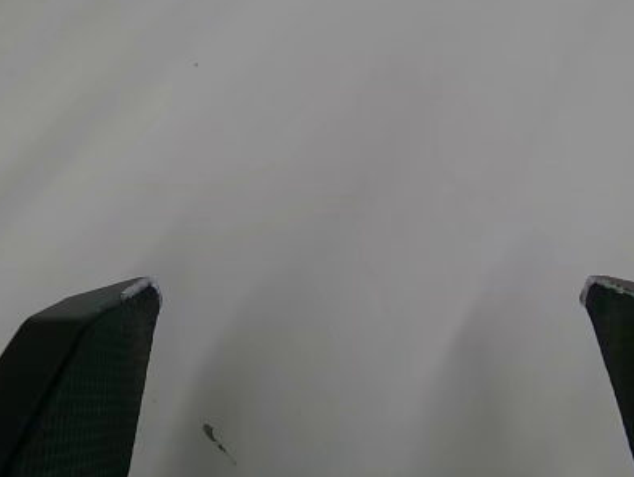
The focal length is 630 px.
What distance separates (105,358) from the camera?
3.10 inches

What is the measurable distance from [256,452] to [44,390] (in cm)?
6.8

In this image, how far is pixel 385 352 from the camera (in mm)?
139

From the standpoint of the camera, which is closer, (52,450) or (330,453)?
(52,450)

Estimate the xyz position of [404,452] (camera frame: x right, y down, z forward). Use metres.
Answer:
(0.018, 0.044, 0.129)

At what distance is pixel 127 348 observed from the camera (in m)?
0.09

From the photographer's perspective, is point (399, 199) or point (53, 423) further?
point (399, 199)

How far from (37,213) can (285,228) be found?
58 millimetres

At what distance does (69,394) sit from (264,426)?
0.07m

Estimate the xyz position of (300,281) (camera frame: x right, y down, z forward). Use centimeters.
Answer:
(-0.4, 1.0, 14.4)

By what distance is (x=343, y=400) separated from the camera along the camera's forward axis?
13.2 cm

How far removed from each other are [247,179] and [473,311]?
6.3cm

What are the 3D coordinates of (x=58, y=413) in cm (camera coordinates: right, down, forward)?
(-2.7, 1.8, 6.5)

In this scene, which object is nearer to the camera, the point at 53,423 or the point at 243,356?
the point at 53,423

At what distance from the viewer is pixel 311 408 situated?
131mm

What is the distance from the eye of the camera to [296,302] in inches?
5.58

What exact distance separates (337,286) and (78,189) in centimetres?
6.6

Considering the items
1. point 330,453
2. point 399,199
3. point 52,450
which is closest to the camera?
point 52,450

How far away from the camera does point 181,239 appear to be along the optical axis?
14.6 cm

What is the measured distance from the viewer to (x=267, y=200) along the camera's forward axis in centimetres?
15.3

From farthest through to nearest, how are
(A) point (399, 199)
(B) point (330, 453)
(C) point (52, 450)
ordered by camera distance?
(A) point (399, 199), (B) point (330, 453), (C) point (52, 450)

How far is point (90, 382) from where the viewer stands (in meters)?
0.07

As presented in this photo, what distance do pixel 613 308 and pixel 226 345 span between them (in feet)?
0.25
